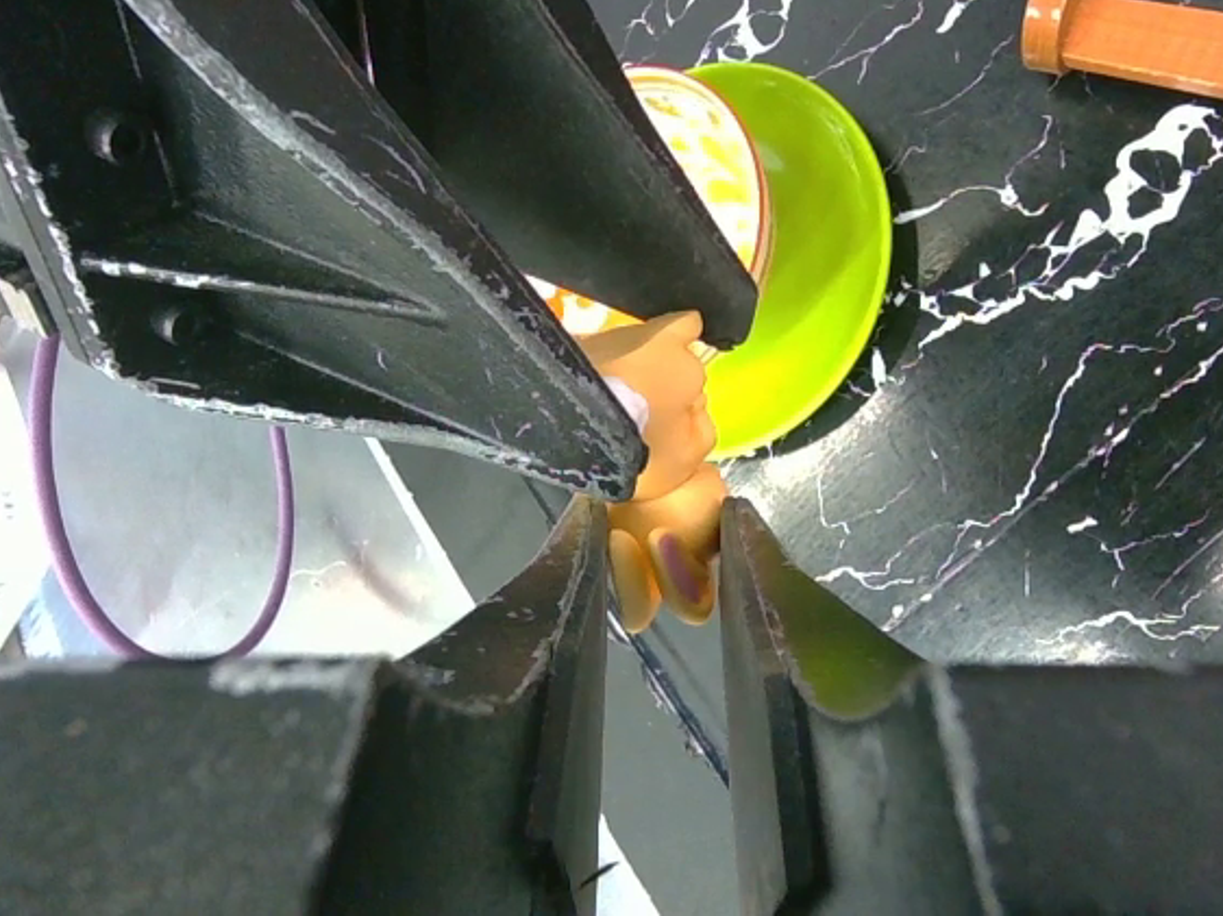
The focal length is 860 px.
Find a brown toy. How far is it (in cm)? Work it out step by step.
Position in the image: (664, 536)
Edge pixels: (639, 324), (681, 617)
Size in pixels = √((681 − 639)² + (617 − 324)²) = 296 px
True size ≈ 4.9 cm
Depth = focal length × true size / size in pixels = 860 × 4.9 / 296 = 14.2 cm
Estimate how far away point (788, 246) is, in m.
0.315
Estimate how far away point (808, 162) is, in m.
0.309
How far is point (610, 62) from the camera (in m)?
0.136
